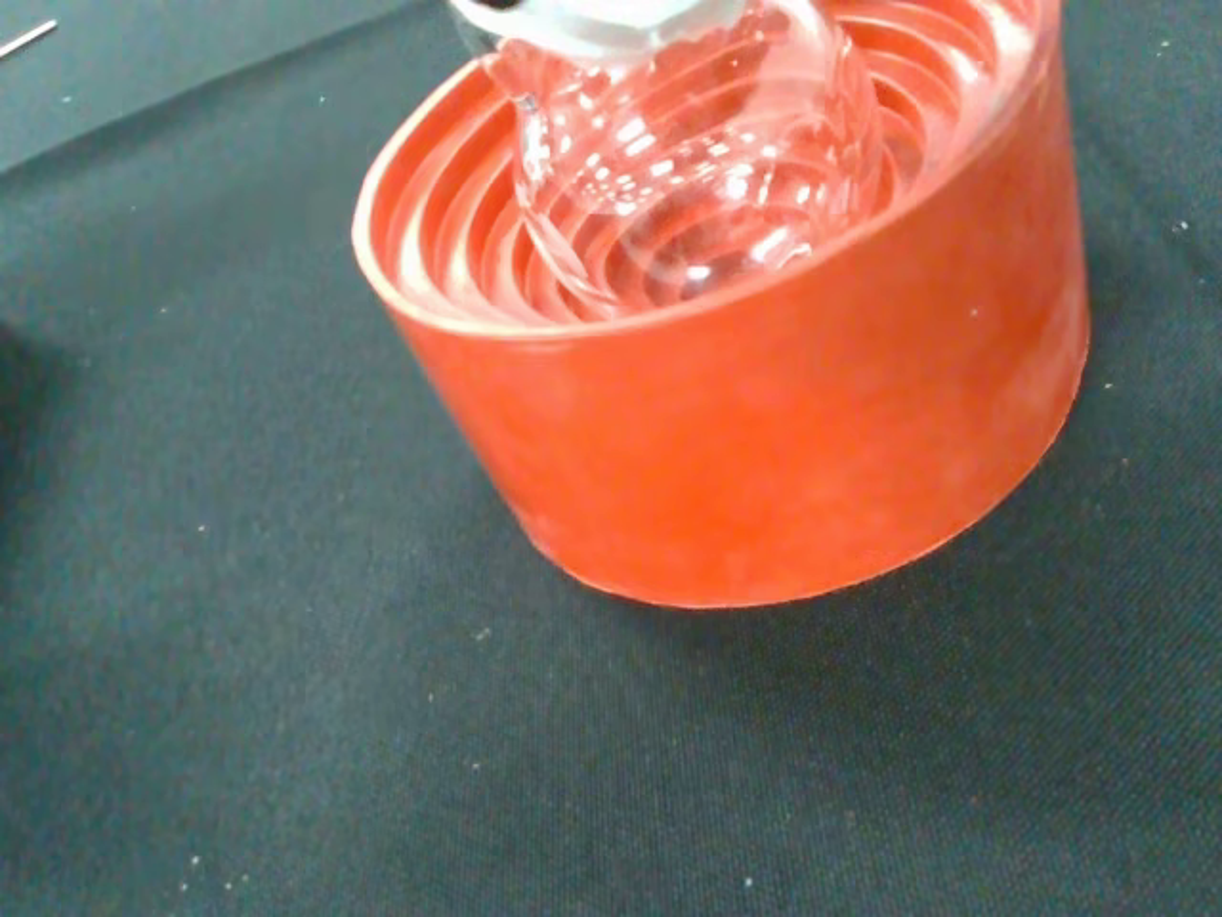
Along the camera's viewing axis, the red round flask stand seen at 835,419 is 132 millimetres out.
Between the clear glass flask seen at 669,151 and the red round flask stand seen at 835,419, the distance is 45 millimetres.
